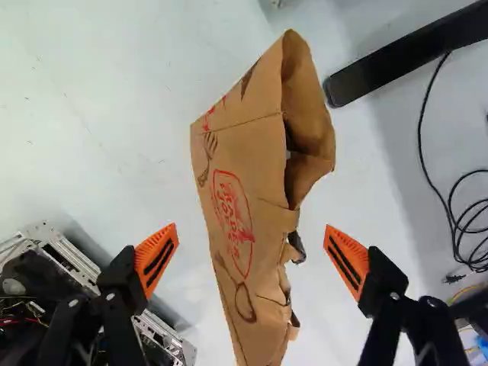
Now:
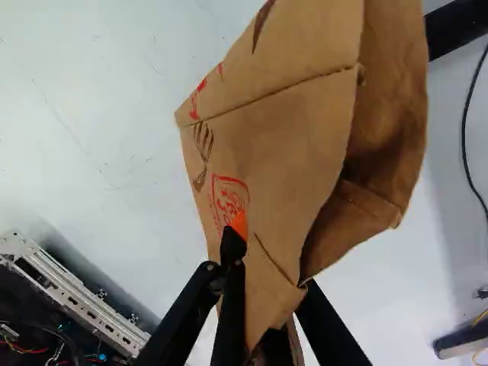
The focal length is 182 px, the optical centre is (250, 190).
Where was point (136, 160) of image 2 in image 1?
[150, 161]
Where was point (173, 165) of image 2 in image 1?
[181, 166]
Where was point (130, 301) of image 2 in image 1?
hidden
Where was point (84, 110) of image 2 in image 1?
[107, 120]
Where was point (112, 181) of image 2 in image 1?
[129, 179]
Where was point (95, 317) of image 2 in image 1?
hidden
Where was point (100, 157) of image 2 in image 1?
[119, 159]
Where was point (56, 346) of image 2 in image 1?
hidden
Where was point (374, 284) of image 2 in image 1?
hidden
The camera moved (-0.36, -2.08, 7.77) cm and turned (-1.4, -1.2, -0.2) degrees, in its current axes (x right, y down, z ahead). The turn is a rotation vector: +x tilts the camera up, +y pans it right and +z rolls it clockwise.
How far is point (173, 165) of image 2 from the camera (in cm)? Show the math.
In image 1: (181, 166)
Lens distortion: small
With the camera's turn undone = (181, 166) rotated by (1.4, 1.2, 0.2) degrees = (185, 161)
Parallax in x = 185 - 173 = 12 px
Pixels from centre = 185 - 250 = -65 px
Depth = (focal length * move right - pixels from centre * move ahead) / parallax = (182 * (-0.36) - (-65) * 7.77) / 12 = (-65.52 - (-505.05)) / 12 = 439.53 / 12 = 36.6 cm
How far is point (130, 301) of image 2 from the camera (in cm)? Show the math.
In image 1: hidden, so can't triangulate
Estimated depth ≈ 48.1 cm
